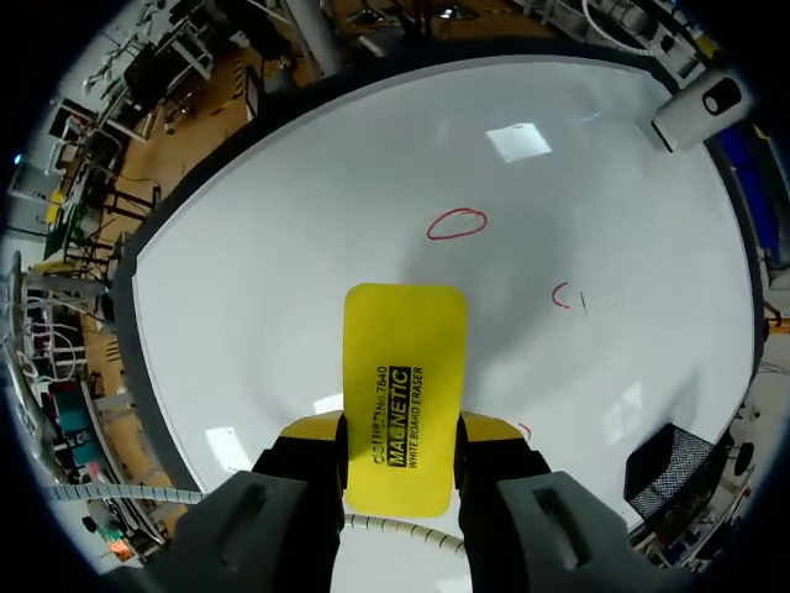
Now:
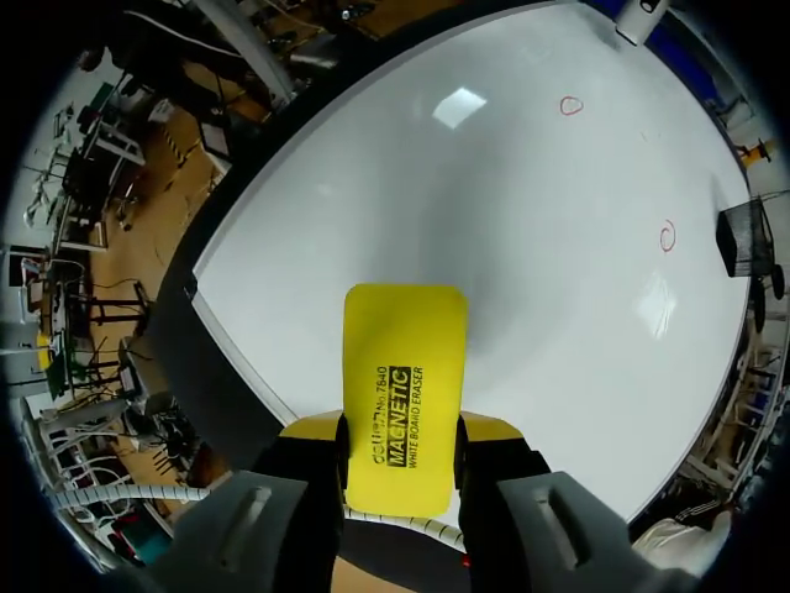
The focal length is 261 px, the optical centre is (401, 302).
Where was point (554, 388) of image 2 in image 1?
hidden
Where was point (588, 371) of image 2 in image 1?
hidden
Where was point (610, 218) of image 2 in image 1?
hidden
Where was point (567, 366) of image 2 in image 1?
hidden
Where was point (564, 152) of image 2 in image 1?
hidden
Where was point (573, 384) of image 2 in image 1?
hidden
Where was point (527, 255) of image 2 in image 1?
[277, 378]
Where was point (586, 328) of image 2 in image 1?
hidden
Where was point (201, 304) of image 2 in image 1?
[135, 284]
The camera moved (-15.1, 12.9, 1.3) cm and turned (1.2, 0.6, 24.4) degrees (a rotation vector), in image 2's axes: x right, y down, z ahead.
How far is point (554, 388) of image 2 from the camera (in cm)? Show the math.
Match in image 1: hidden, so can't triangulate
Depth ≈ 16.0 cm
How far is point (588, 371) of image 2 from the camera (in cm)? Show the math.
Match in image 1: hidden, so can't triangulate
Depth ≈ 15.6 cm
